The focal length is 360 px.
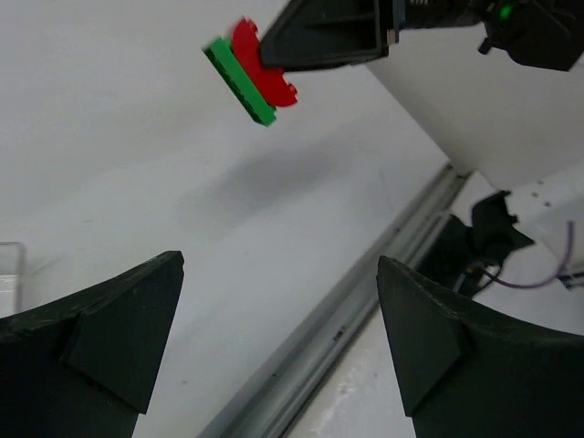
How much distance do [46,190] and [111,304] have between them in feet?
1.150

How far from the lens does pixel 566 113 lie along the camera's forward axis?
2.145 ft

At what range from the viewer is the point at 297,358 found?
16.57 inches

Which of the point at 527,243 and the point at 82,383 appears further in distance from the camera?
the point at 527,243

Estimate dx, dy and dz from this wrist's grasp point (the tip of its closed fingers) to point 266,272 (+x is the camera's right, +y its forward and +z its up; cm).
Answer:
(-2.5, 29.8, -4.6)

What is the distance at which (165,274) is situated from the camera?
0.432 ft

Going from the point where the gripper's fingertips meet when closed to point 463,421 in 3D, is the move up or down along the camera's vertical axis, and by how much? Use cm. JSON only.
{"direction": "down", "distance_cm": 2.6}

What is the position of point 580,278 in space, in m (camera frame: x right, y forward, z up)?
(0.615, 0.754, -0.120)

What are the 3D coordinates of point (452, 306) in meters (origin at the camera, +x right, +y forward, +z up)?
(0.040, 0.090, -0.021)

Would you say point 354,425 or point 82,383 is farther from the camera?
point 354,425

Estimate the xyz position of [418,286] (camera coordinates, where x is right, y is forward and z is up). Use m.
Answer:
(0.037, 0.106, -0.019)

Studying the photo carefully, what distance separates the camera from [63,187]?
379 millimetres

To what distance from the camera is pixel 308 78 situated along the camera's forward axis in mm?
679

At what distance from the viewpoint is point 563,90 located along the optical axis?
2.101 ft

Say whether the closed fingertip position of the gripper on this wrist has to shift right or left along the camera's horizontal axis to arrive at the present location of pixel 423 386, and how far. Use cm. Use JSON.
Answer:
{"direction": "right", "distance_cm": 4.2}

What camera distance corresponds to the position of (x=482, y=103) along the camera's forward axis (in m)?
0.734

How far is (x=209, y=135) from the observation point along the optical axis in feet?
1.652

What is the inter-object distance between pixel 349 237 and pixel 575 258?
0.575m

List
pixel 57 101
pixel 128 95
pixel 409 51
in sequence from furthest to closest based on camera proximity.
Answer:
pixel 409 51 → pixel 128 95 → pixel 57 101

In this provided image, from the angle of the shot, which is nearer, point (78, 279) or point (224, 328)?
point (78, 279)

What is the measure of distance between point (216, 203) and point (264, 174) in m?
0.092

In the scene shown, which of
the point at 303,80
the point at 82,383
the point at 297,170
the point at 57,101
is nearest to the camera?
the point at 82,383

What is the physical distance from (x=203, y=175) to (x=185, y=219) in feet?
0.232

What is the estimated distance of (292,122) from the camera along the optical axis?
59.8cm

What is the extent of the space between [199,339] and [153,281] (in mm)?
277

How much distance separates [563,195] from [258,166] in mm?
421

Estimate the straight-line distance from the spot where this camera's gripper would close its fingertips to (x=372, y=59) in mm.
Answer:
171
